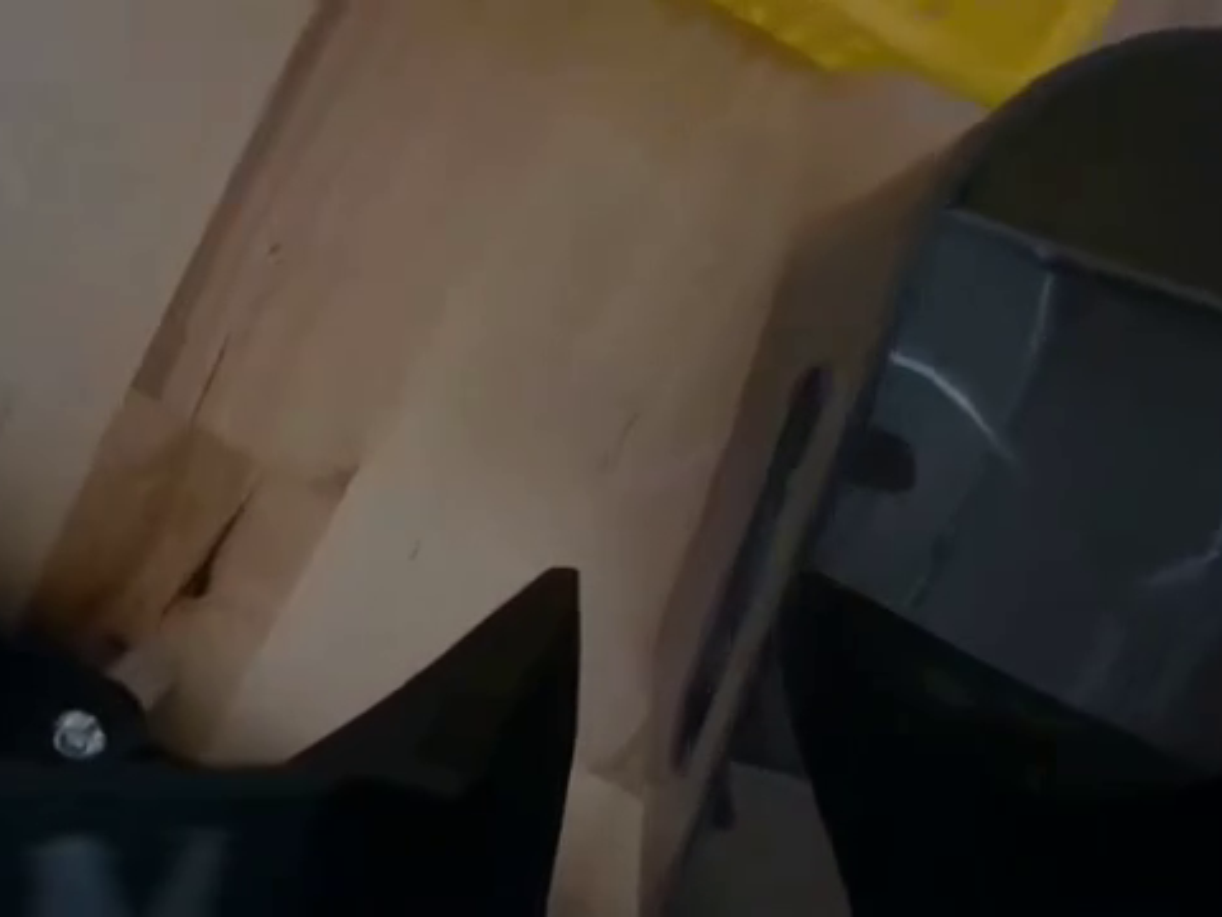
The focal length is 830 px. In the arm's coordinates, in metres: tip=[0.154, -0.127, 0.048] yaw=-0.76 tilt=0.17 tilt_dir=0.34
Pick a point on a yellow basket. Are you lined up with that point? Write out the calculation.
Yellow basket: at (1024, 36)
Spot straight below the gripper: (636, 488)
Gap right in the picture ≈ 0.065 m
Gap up in the picture ≈ 0.085 m
Picture right, in the arm's axes = (cos(yaw), sin(yaw)) = (cos(-0.76), sin(-0.76)) = (0.725, -0.689)
Picture up, in the arm's axes = (-sin(yaw), cos(yaw)) = (0.689, 0.725)
Move = gap right · picture right + gap up · picture up = 0.065 · (0.725, -0.689) + 0.085 · (0.689, 0.725) = (0.106, 0.017) m
New position = tip + move = (0.154, -0.127) + (0.106, 0.017) = (0.260, -0.110) m
Length of the move = √(0.106² + 0.017²) = 0.107 m
Lined up (within 0.02 m)? 0.107 ≥ 0.02, so no
